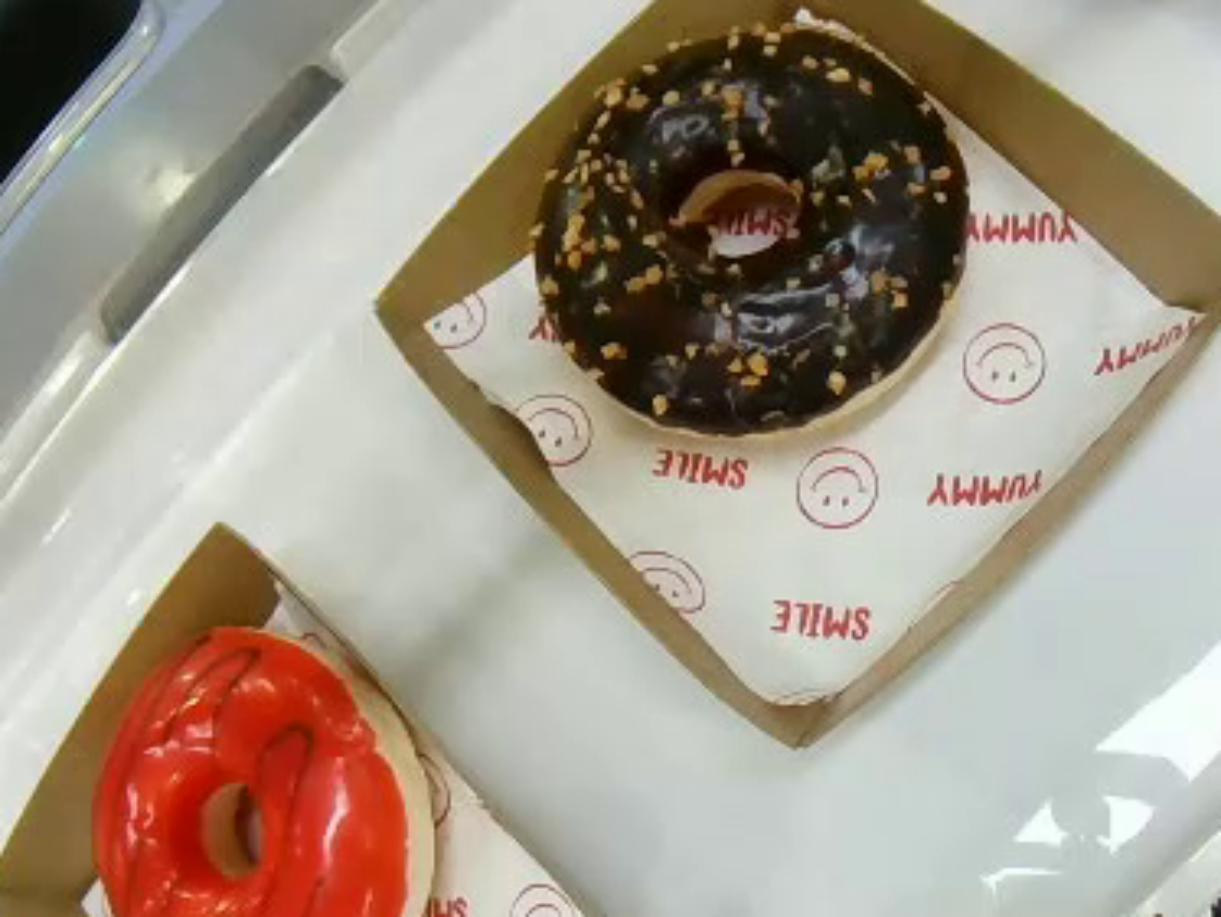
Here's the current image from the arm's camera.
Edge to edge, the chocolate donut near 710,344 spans 94 millimeters.
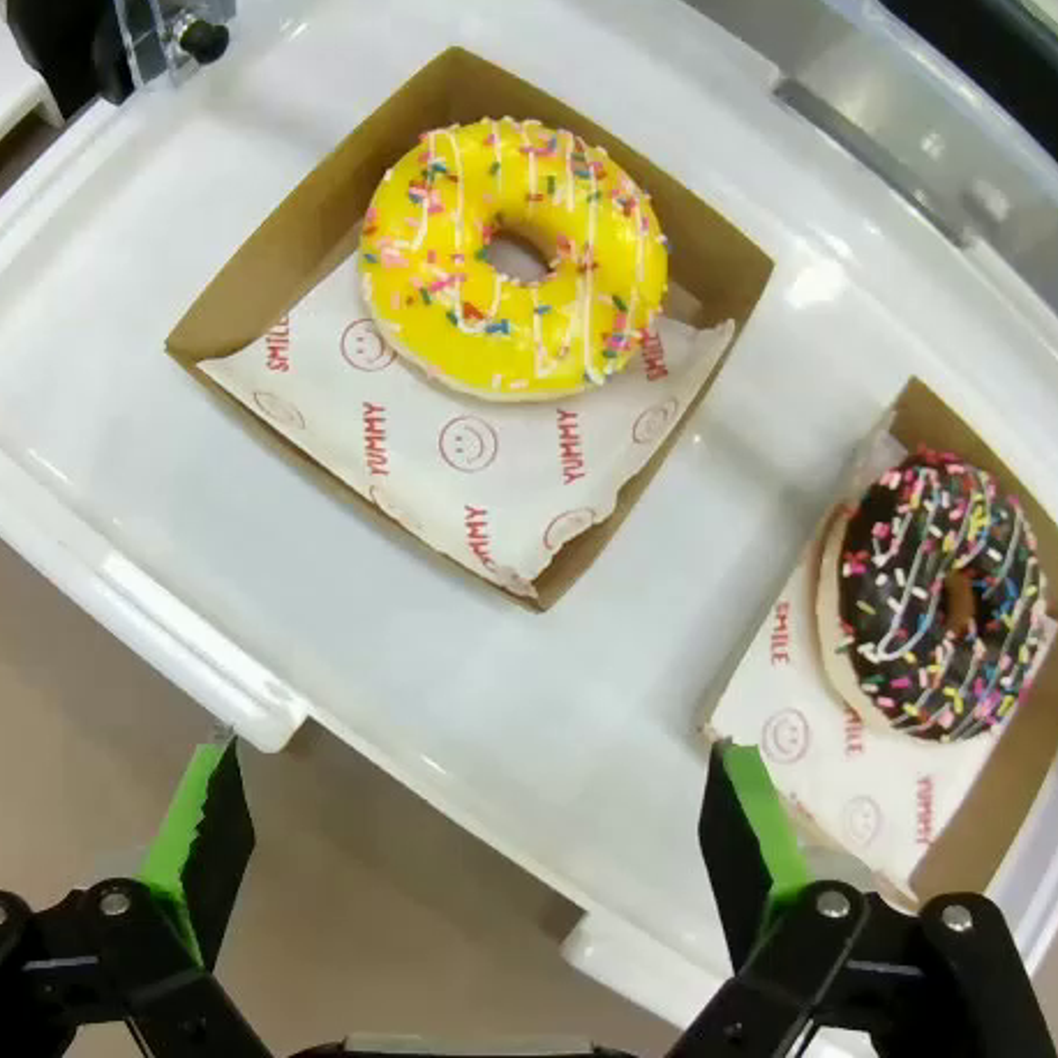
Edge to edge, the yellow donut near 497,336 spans 90 millimeters.
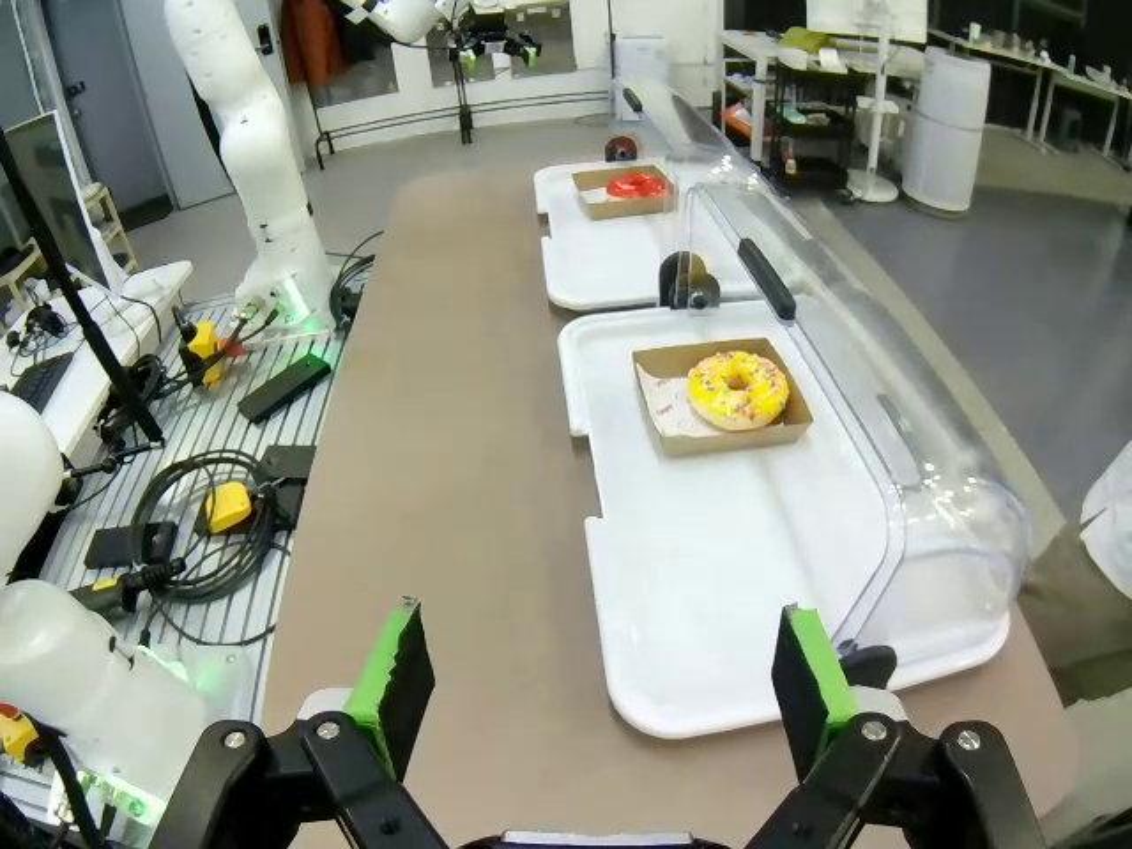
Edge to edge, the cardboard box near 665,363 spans 148 millimeters.
